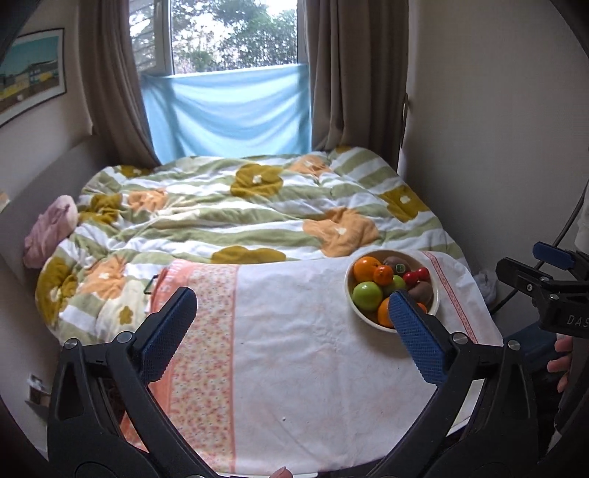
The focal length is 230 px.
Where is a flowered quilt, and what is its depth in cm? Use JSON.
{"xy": [258, 210], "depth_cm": 91.2}
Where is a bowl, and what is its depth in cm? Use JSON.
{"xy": [381, 254], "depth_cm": 46.1}
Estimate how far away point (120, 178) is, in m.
1.05
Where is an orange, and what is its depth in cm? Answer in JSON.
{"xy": [364, 267], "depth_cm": 40.4}
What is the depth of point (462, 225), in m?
0.89
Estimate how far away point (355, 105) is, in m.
1.12
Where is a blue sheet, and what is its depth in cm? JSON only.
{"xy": [250, 111], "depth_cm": 136.8}
